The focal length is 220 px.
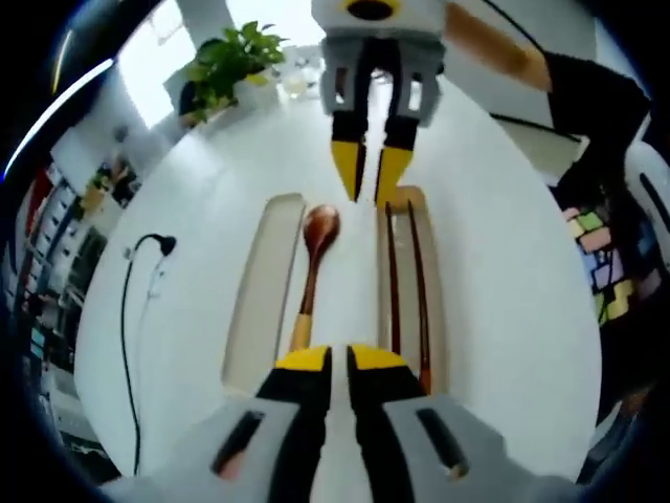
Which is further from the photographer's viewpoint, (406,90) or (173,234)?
(173,234)

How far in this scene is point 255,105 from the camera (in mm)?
606

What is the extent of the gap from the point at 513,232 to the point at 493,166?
12.0 cm

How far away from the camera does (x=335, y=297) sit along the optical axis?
18.9cm

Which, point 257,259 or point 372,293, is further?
point 257,259

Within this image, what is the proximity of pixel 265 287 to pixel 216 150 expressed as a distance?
47.9 cm

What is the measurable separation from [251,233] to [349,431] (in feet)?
0.777

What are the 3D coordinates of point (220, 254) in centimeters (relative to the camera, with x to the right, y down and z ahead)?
(-15.4, 0.7, 25.0)

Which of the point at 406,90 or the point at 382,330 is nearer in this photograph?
the point at 406,90

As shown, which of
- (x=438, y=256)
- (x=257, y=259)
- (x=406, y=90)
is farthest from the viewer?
(x=257, y=259)

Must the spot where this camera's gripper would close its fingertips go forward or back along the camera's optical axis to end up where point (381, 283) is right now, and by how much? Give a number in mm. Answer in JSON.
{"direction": "forward", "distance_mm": 61}

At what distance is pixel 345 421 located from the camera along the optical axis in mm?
127

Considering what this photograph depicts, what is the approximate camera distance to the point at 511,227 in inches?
7.23

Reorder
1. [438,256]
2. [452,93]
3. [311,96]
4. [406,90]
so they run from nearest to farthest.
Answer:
[406,90] → [438,256] → [452,93] → [311,96]

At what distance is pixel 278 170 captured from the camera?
324 mm

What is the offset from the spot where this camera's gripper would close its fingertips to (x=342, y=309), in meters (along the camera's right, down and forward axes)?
(0.004, 0.001, 0.056)

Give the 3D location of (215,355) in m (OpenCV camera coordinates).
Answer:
(-0.127, 0.108, 0.175)

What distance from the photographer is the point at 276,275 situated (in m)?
0.214

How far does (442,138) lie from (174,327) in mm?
470

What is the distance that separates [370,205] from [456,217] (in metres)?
0.097

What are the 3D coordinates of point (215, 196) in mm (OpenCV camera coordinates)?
(-222, -91, 333)

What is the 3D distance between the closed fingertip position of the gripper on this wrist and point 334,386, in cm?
6.0

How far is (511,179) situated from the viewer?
0.721ft

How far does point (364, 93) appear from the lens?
12.7 centimetres

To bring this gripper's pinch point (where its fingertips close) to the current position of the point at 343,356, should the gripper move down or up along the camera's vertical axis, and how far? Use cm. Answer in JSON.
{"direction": "down", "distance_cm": 3.5}

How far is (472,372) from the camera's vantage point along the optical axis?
126 millimetres
